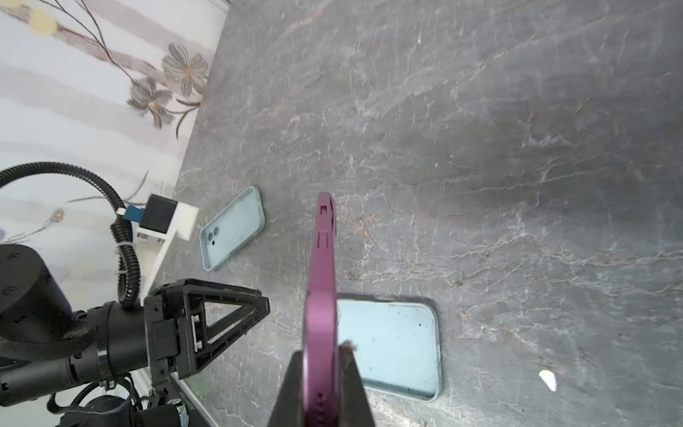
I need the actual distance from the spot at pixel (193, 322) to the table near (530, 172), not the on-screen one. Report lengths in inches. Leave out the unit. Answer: 12.1
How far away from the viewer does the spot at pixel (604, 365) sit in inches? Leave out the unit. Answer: 8.6
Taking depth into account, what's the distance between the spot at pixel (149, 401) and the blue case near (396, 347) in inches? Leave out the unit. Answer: 18.0
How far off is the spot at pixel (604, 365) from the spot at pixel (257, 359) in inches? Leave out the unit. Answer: 13.8
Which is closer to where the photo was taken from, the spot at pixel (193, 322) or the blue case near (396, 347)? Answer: spot at pixel (193, 322)
